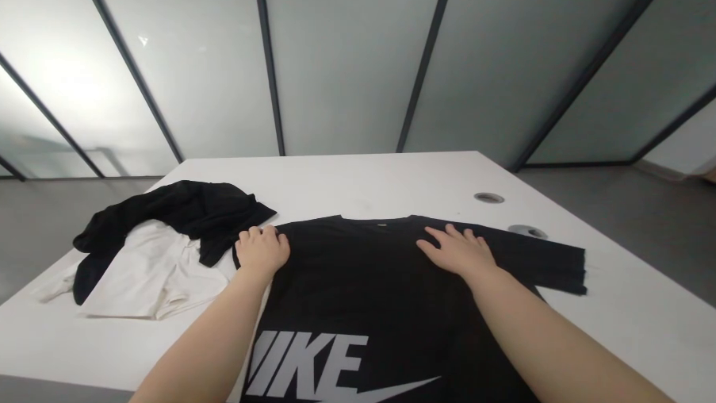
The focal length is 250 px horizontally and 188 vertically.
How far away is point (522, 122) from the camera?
98.44 inches

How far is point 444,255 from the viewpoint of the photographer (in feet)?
1.746

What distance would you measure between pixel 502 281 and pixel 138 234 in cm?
71.3

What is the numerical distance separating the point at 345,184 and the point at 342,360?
59.7cm

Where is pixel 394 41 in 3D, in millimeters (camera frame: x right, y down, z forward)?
(201, -1381, 1876)

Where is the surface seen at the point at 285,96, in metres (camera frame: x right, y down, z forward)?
(-0.552, -1.049, 1.877)

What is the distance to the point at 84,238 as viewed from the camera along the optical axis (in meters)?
0.402

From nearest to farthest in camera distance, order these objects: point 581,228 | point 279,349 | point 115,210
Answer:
point 279,349
point 115,210
point 581,228

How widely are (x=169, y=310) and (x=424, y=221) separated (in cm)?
60.9

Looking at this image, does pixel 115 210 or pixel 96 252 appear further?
pixel 115 210

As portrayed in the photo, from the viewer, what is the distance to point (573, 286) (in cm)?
53.9

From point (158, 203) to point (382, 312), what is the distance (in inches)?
24.27

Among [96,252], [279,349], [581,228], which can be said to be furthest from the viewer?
[581,228]

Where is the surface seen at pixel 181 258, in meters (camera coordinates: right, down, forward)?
(-0.381, 0.164, 0.449)

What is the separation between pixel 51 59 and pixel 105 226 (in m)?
2.430

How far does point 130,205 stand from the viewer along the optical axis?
49.4 cm

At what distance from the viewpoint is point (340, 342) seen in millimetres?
359

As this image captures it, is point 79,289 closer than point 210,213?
Yes

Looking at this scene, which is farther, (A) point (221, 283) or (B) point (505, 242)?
(B) point (505, 242)

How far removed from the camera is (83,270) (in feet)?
1.193

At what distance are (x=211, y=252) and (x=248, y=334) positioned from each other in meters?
0.259

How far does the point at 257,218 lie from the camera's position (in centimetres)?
60.6

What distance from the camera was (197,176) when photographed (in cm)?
76.4
